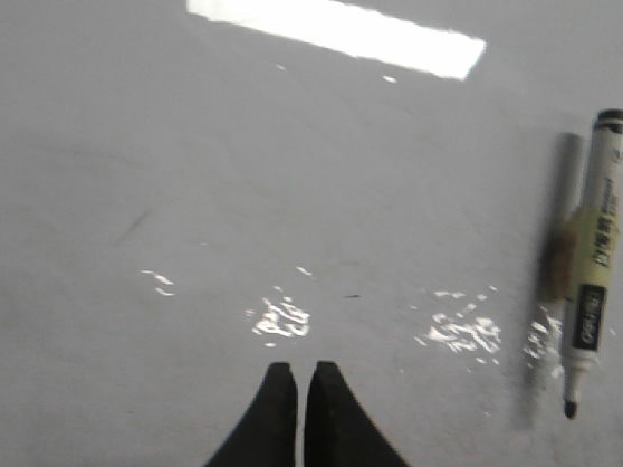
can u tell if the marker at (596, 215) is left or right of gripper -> right
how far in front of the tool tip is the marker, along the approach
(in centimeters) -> 12.5
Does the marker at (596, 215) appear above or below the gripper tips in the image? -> above
